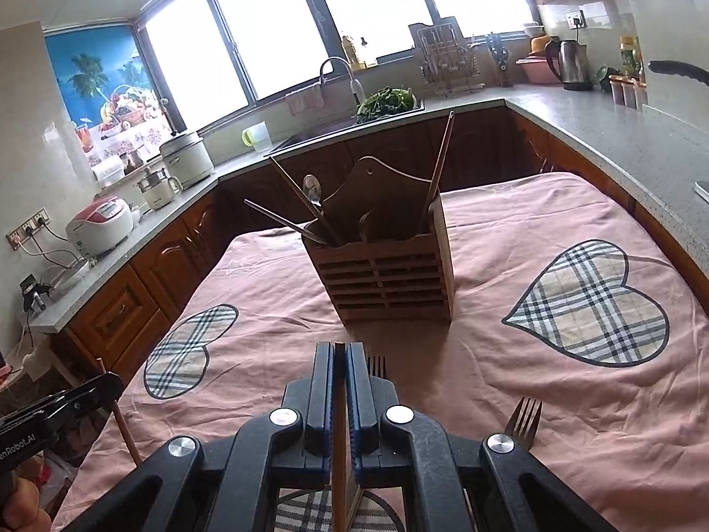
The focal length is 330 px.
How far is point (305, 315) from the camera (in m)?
0.45
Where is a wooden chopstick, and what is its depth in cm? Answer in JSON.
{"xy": [431, 192], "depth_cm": 32.3}
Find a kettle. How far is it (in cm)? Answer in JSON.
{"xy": [574, 64], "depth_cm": 88.5}
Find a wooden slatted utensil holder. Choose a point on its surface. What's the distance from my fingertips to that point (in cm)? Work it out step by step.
Where the fingertips would meet: pixel (338, 357), depth ≈ 12.9 cm
Wooden slatted utensil holder: pixel (371, 279), depth ≈ 36.0 cm
Forward = object depth − fingertip depth = 36.0 − 12.9 = 23.1 cm
Right of the fingertips ≈ 3.8 cm
Down from the fingertips ≈ -2.2 cm
Distance = √(forward² + right² + down²) = √(23.1² + 3.8² + (-2.2)²) = 23.5 cm
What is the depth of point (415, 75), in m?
1.55
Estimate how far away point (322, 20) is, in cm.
163.2
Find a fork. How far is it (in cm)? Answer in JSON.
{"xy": [523, 424], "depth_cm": 21.9}
